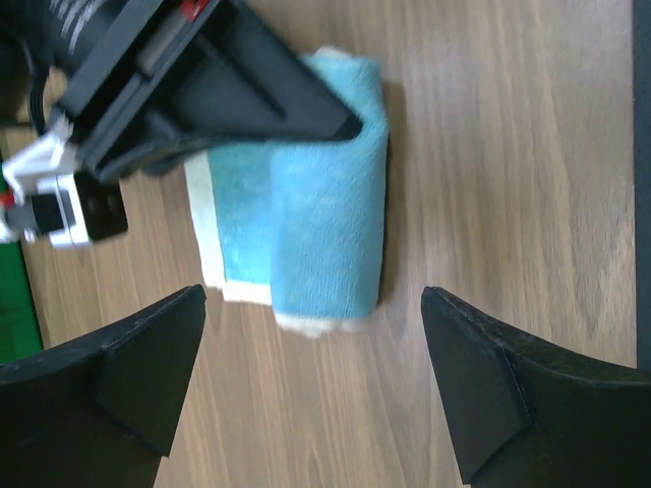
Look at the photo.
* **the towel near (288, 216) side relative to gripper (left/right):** left
